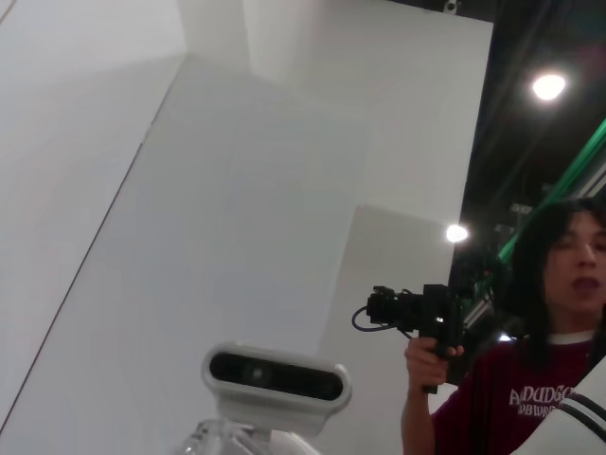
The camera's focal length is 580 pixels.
Let me know whether the spot at pixel (442, 105) is farther from the camera than 340 cm. Write 1 for yes and 0 for no.
0
From where this photo was taken, how far away is the spot at pixel (578, 342) (cm)? Roughly is fine. Number only.
108
How far apart, point to point, are the spot at pixel (54, 78) and the spot at pixel (565, 354) (cm)? Roughly is fine. Number only.
97
distance camera the spot at pixel (448, 125)
In cm, please. Roughly is fine. Number only.
240
Find the depth of the spot at pixel (220, 70). In cm, please. Roughly is fine. Number only.
109
Looking at this photo, would you say the spot at pixel (54, 78) is nearer to the camera than the spot at pixel (565, 354)? Write 1 for yes and 0 for no.
1
